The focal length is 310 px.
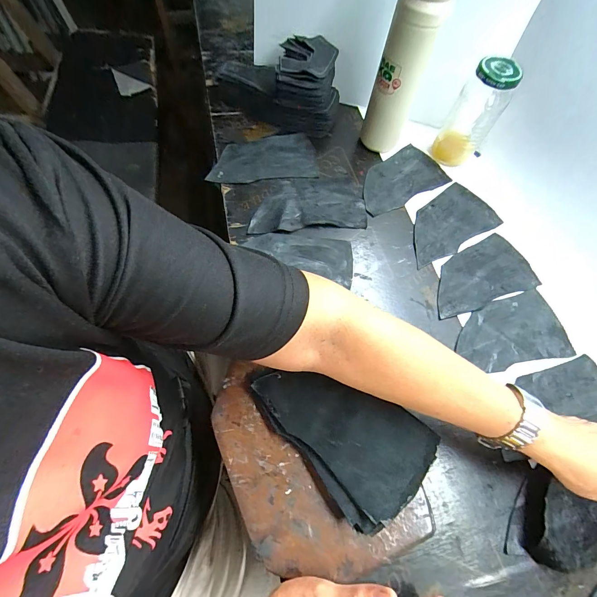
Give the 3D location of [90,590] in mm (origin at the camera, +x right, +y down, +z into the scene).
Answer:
(-122, 172, 184)

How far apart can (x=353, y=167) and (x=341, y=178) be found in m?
0.04

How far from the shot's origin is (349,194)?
18.41 inches

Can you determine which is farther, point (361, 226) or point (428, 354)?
point (361, 226)

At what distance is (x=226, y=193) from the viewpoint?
46.6cm

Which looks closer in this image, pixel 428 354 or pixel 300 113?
pixel 428 354

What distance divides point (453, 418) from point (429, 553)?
0.502 ft

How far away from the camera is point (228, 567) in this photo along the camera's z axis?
16.28 inches

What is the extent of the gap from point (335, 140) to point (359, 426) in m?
0.45

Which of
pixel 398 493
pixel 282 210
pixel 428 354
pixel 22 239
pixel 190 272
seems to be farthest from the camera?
pixel 282 210

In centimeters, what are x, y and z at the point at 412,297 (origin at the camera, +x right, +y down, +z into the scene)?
(15.1, -0.1, 41.5)

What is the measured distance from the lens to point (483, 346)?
39.1cm

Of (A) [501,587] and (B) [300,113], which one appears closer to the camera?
(A) [501,587]

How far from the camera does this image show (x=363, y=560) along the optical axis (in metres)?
0.28

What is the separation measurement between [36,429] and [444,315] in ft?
1.33

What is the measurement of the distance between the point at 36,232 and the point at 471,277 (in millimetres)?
456

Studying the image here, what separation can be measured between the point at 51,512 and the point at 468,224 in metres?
0.53

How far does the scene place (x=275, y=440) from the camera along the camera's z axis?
12.45 inches

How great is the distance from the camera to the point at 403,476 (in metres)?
0.29

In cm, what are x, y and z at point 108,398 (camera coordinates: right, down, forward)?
(-12.0, 6.3, 19.8)

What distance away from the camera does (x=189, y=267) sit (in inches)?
7.18

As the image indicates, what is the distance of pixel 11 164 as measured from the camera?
0.14 meters

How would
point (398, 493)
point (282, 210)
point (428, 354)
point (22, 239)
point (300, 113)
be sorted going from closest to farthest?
point (22, 239)
point (428, 354)
point (398, 493)
point (282, 210)
point (300, 113)
